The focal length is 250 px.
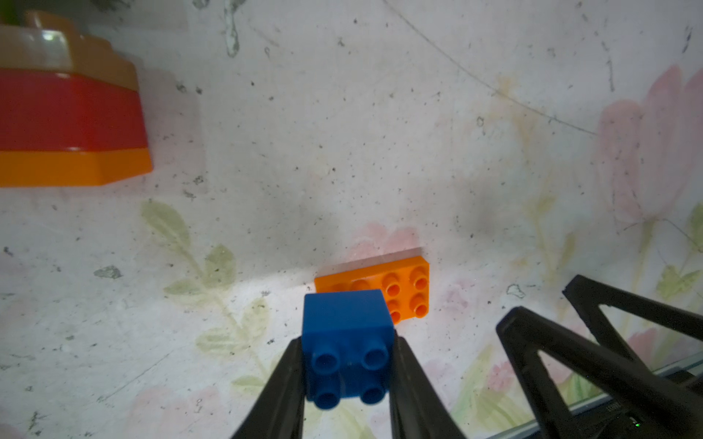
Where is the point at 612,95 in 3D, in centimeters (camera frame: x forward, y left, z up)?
(14.8, -16.0, 6.6)

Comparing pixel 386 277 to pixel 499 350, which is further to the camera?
pixel 499 350

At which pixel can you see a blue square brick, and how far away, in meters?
(343,315), 0.088 meters

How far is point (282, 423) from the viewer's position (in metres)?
0.064

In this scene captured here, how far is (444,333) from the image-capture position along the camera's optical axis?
6.56 inches

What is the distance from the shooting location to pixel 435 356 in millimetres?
170

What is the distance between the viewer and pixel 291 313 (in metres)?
0.136

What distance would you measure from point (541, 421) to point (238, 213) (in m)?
0.145

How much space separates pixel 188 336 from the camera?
12.6 cm

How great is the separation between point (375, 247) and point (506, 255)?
0.303 feet

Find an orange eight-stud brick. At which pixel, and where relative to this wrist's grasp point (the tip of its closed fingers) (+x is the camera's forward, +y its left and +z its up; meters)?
(407, 293), offset (0.043, -0.034, 0.009)

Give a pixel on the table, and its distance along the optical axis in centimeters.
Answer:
[379, 152], 12.4 centimeters

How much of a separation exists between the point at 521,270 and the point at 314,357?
0.158 m

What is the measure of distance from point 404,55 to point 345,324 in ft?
0.368

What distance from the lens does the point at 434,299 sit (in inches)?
6.18

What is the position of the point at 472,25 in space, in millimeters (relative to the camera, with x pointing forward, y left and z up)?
(118, -61, 85)

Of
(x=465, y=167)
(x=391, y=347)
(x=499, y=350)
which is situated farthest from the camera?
(x=499, y=350)

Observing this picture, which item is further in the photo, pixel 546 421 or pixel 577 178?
pixel 577 178

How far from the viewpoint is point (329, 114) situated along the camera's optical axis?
114mm

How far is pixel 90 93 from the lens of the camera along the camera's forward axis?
0.232ft
